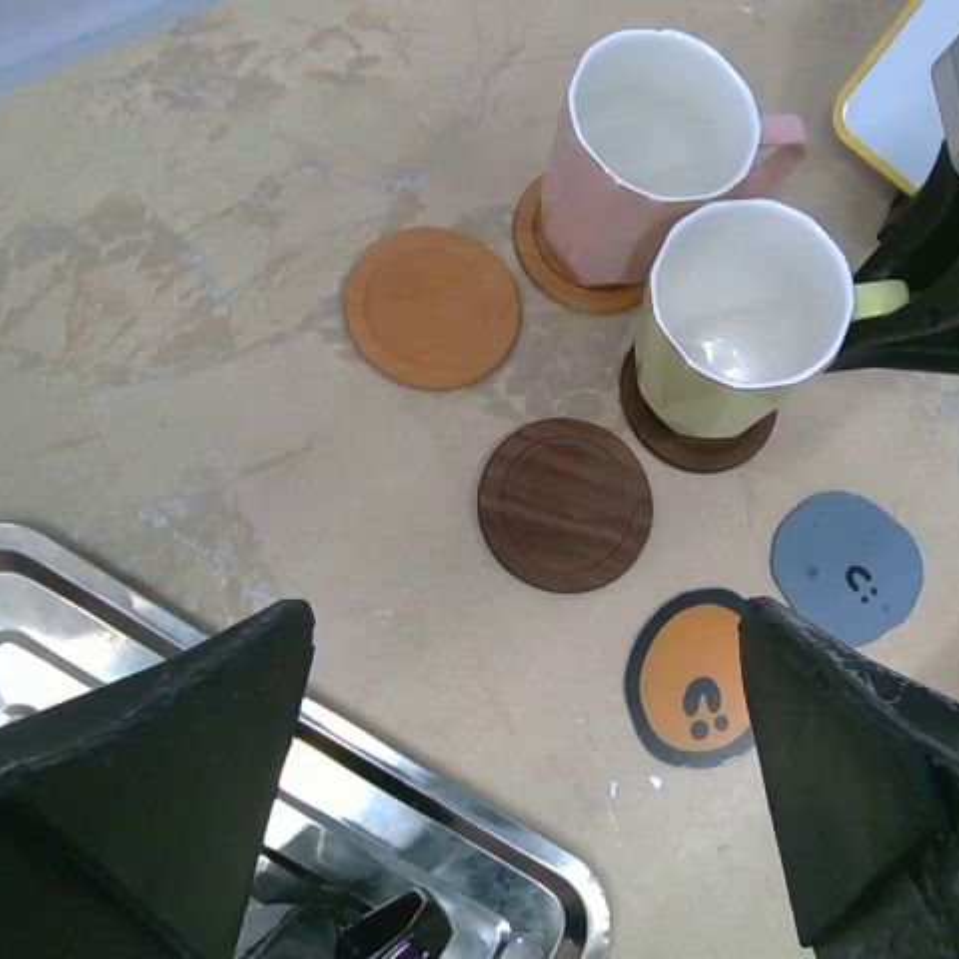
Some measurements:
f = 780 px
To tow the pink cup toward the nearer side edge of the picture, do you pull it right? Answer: Yes.
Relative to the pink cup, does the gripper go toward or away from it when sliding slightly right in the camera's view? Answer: Toward.
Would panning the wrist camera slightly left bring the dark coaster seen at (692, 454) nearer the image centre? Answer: No.
